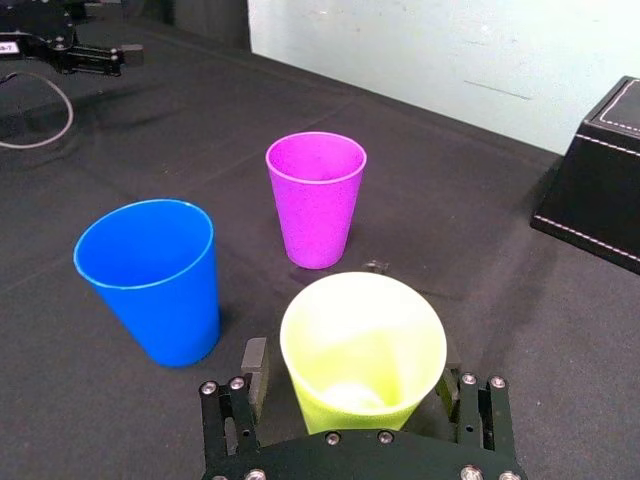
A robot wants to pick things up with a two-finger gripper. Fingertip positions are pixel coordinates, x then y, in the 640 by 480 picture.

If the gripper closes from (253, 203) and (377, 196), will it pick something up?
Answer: Yes

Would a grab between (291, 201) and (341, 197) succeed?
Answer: No

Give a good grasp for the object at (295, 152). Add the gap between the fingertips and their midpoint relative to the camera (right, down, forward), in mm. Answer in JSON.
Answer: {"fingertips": [[253, 191], [376, 194]], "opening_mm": 84, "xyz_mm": [-6, -37, 270]}

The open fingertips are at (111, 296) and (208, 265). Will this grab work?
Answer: No

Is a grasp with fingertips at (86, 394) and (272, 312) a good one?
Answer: No

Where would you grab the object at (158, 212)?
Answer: [[74, 310], [238, 254]]

